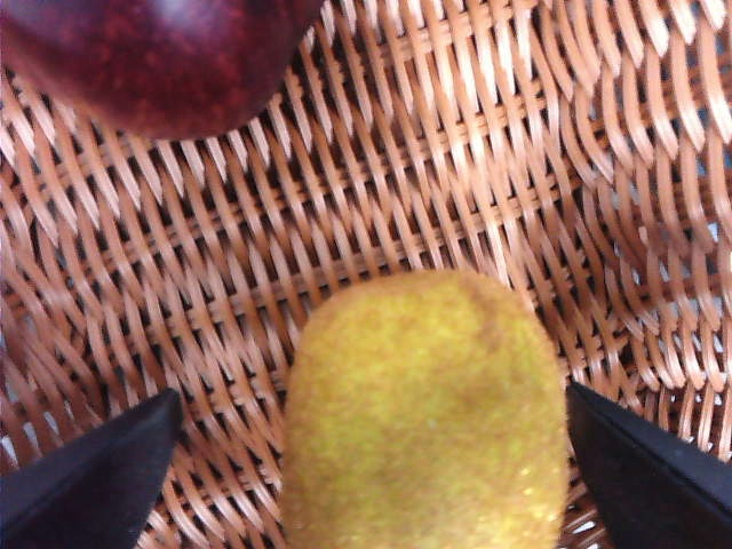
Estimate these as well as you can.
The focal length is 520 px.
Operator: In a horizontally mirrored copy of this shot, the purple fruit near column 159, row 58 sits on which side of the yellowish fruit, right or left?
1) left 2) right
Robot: 2) right
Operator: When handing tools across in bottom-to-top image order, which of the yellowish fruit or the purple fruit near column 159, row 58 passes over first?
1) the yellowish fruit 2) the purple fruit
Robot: 1) the yellowish fruit
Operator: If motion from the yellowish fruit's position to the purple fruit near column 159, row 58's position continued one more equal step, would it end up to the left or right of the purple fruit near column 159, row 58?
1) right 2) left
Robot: 2) left
